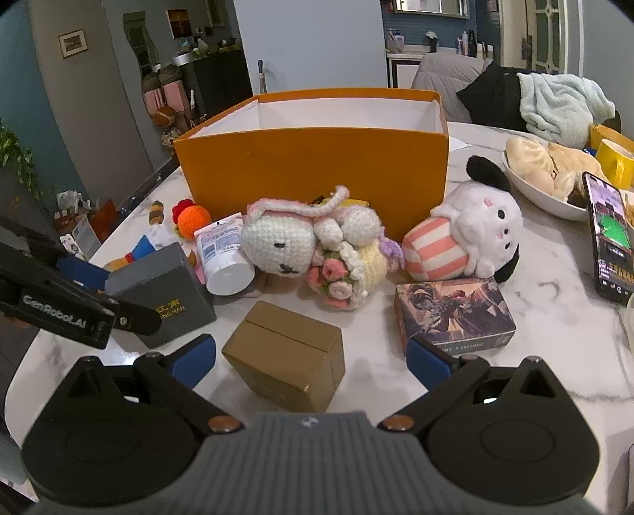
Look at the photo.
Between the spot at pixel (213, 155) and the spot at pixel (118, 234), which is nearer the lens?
the spot at pixel (213, 155)

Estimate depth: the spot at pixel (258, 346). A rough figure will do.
about 0.17 m

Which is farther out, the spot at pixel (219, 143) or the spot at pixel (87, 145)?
the spot at pixel (87, 145)

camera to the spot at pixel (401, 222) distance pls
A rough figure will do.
about 0.29 m

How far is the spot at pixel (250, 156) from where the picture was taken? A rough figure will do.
about 0.27 m

